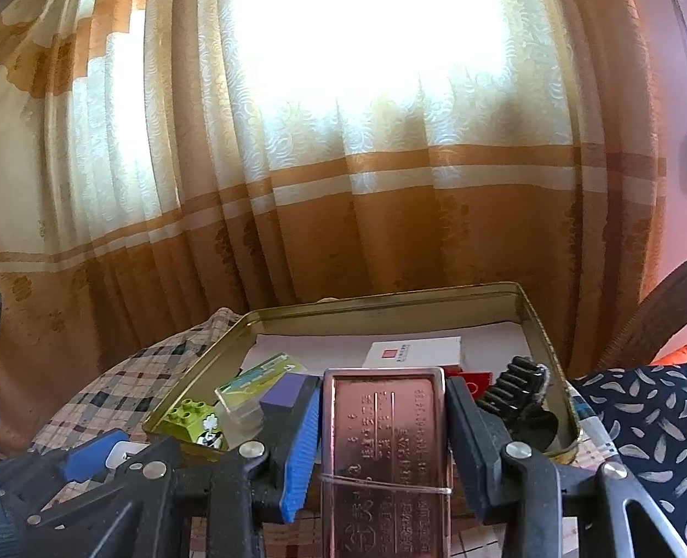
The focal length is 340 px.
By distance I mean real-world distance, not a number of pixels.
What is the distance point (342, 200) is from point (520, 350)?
1.432 feet

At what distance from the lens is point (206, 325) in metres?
0.459

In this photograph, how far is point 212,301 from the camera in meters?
0.771

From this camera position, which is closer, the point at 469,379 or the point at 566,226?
the point at 469,379

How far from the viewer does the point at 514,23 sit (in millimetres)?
353

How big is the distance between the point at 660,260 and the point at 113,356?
1664 mm

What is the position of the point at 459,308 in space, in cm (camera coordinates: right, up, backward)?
(10.9, -2.7, -30.2)

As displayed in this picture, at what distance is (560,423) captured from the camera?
150 millimetres

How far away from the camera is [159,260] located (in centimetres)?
84.9

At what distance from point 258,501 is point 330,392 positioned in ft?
0.165

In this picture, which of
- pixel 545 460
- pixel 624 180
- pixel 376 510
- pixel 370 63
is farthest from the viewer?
pixel 370 63

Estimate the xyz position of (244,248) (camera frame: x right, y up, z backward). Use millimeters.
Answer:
(-217, 67, -715)

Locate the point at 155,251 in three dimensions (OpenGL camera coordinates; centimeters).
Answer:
(-53.2, 8.4, -84.4)

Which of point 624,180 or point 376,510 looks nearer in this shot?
point 376,510

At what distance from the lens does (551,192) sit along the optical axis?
0.414m

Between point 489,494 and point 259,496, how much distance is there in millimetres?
53

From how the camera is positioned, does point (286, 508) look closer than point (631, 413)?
Yes

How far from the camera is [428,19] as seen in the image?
398 mm

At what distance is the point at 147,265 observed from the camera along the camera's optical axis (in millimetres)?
905

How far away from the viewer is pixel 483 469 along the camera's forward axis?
0.066 meters

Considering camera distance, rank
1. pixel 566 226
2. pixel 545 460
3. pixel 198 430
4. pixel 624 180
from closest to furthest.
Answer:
pixel 545 460, pixel 198 430, pixel 624 180, pixel 566 226

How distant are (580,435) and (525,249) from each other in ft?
1.434

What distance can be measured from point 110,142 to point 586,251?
1198 millimetres
